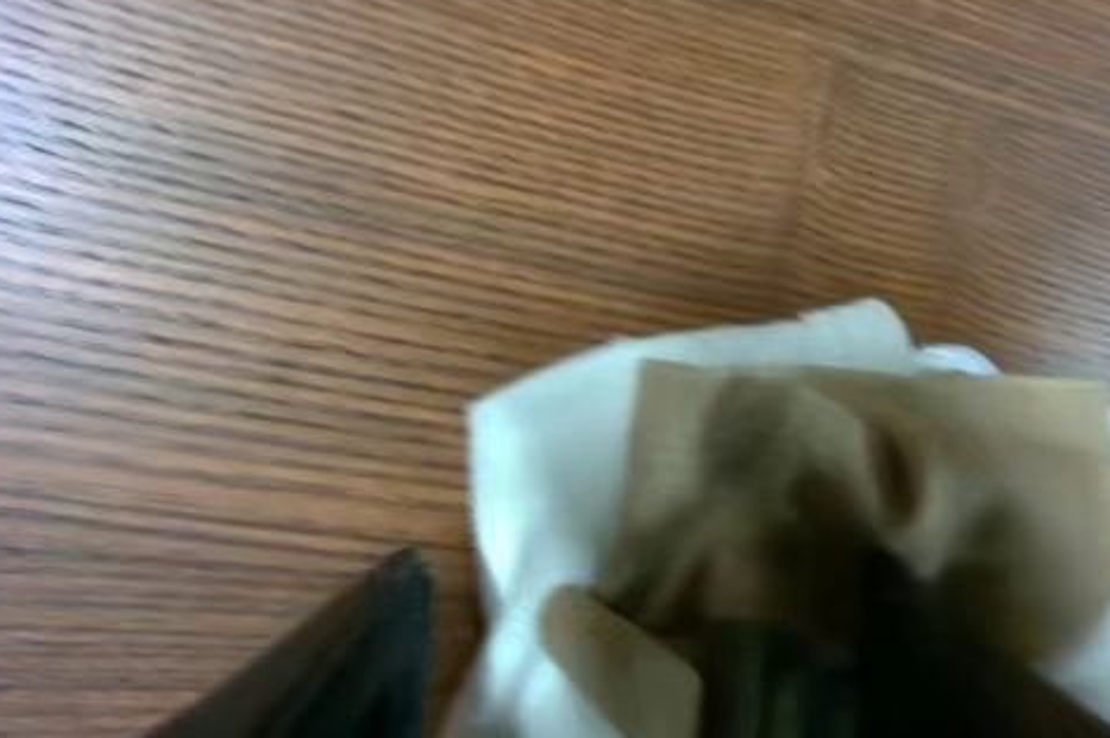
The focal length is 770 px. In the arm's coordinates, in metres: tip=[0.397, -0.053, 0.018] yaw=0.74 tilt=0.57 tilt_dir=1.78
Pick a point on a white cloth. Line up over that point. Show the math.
White cloth: pixel (556, 435)
Where the gripper would land: (605, 550)
Gap right in the image ≈ -0.006 m
Gap up in the image ≈ 0.015 m
Image right, in the arm's axes = (cos(yaw), sin(yaw)) = (cos(0.74), sin(0.74)) = (0.738, 0.674)
Image up, in the arm's axes = (-sin(yaw), cos(yaw)) = (-0.674, 0.738)
Move = gap right × image right + gap up × image up = -0.006 × (0.738, 0.674) + 0.015 × (-0.674, 0.738) = (-0.015, 0.007) m
Target = tip + move = (0.397, -0.053) + (-0.015, 0.007) = (0.382, -0.046) m
Length of the move = √((-0.015)² + 0.007²) = 0.017 m
Lined up before the move (within 0.02 m)? 0.017 < 0.02, so yes
